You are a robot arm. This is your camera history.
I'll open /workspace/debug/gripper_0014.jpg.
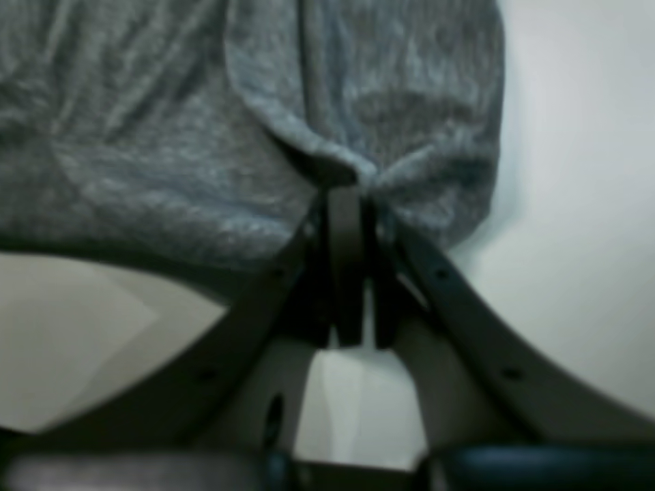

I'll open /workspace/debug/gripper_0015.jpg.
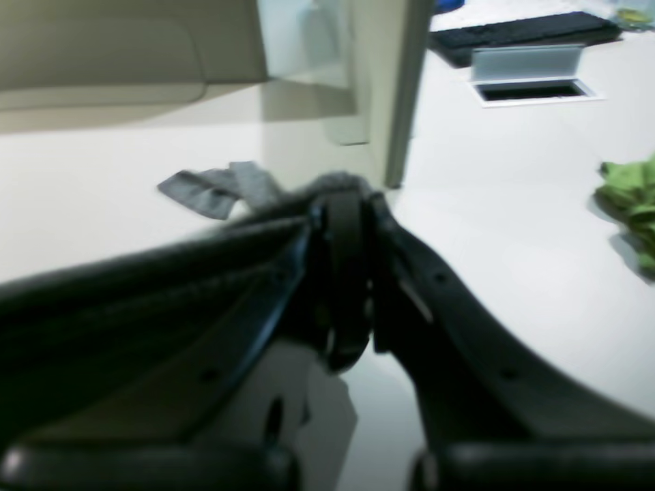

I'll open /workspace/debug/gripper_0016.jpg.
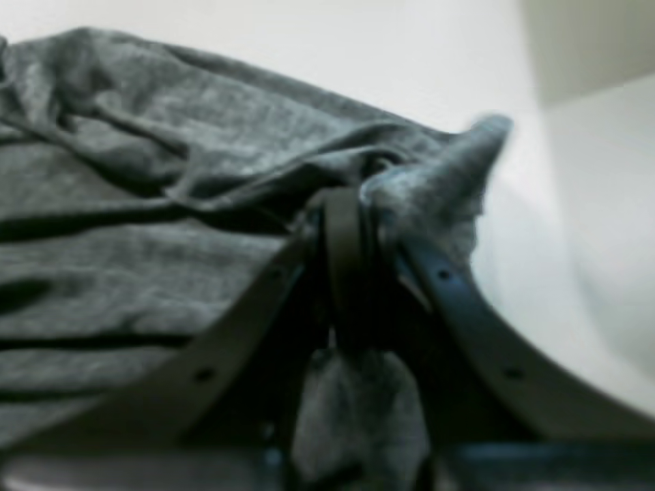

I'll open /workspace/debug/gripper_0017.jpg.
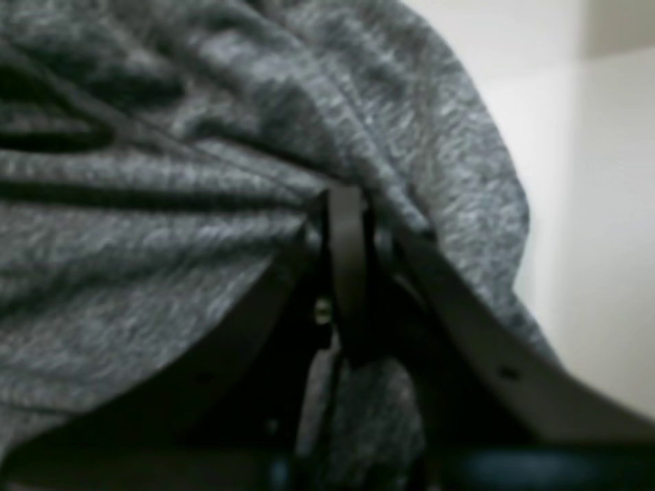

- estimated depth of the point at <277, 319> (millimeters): 71
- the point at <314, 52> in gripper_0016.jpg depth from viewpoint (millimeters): 219
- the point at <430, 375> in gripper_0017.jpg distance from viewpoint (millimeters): 75
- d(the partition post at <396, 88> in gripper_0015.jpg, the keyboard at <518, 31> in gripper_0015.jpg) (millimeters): 611
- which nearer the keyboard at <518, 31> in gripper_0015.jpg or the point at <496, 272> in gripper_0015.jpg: point at <496, 272> in gripper_0015.jpg
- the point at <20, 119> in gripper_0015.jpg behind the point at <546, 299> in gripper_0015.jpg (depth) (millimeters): 235
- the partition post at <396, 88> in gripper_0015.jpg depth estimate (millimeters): 375
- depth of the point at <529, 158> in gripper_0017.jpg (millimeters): 111
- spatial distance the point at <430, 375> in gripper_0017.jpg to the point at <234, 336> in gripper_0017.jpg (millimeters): 40
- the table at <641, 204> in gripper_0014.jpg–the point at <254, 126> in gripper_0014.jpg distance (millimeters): 177
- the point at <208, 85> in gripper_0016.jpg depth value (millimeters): 191
